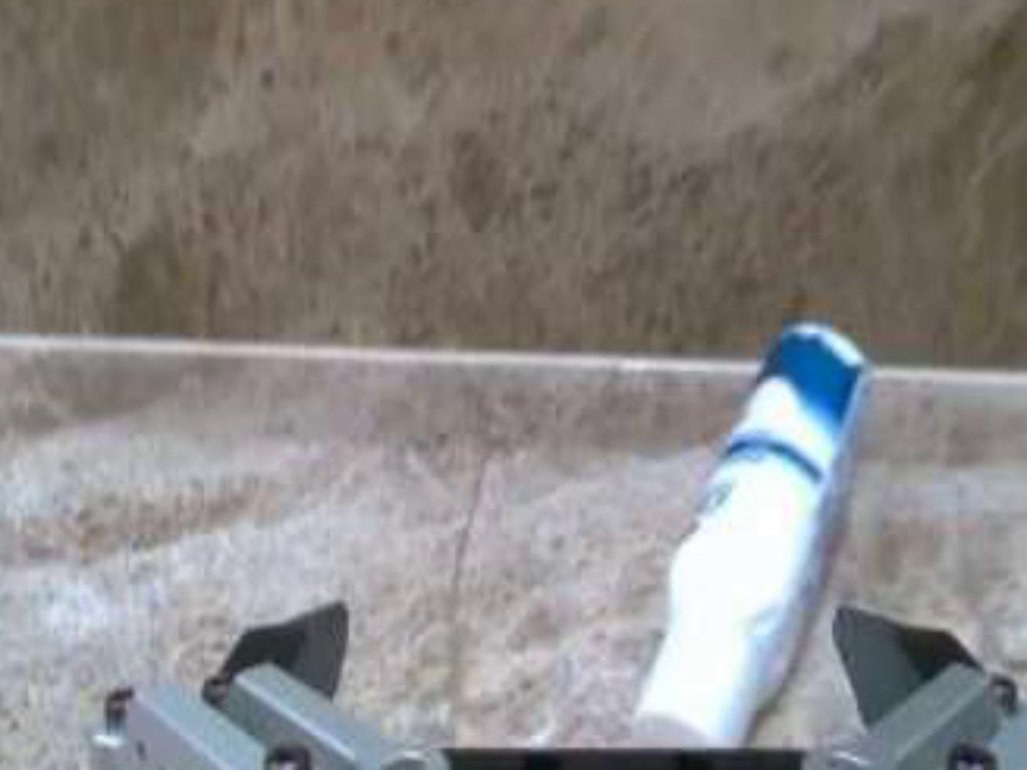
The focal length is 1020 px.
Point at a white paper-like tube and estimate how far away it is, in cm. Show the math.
Position in the image: (752, 557)
Opposite edges: (696, 522), (821, 564)
Size in the image = √((821 - 696)² + (564 - 522)²) = 132 px
Real size ≈ 3.6 cm
Distance = focal length × real size / size in the image = 1020 × 3.6 / 132 = 27.8 cm
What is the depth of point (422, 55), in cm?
36.6
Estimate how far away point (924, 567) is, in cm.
32.5
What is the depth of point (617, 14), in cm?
36.3
